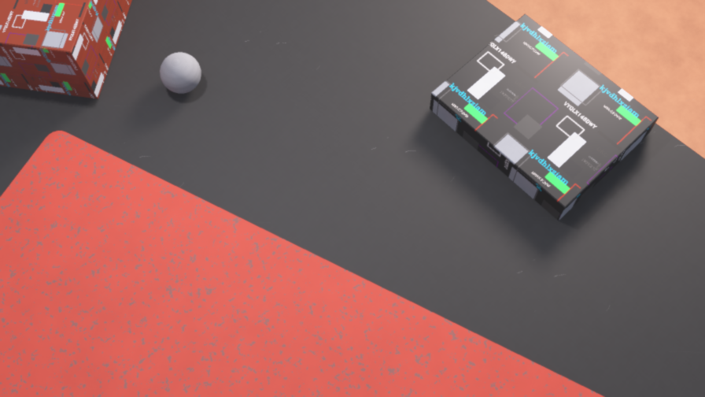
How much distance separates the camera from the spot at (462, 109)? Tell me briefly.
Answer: It's 0.774 m away.
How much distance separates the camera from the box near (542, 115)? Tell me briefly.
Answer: It's 0.769 m away.
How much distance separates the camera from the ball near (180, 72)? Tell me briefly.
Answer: It's 0.793 m away.
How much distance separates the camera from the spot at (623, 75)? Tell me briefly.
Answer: It's 1.828 m away.
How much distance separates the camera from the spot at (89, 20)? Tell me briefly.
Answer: It's 0.780 m away.
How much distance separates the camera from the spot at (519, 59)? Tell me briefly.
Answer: It's 0.796 m away.
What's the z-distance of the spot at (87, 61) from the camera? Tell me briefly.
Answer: That's 0.790 m.
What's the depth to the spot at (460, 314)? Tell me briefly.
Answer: Maybe 0.723 m.
